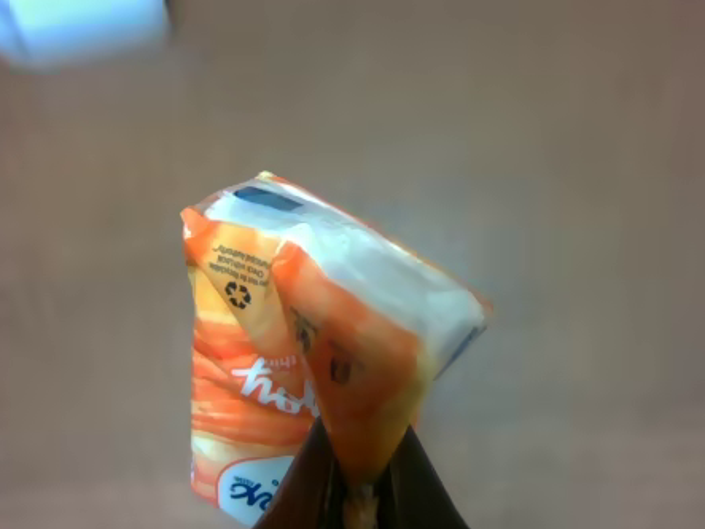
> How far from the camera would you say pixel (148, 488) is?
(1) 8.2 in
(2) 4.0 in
(1)
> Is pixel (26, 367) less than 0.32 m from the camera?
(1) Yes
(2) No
(1)
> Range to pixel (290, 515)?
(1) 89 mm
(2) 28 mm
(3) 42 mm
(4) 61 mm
(4)
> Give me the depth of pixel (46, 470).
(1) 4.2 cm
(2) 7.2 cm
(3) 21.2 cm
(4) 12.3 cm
(3)
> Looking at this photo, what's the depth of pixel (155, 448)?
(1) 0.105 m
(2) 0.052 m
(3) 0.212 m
(3)
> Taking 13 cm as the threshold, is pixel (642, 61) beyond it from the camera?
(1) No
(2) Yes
(2)
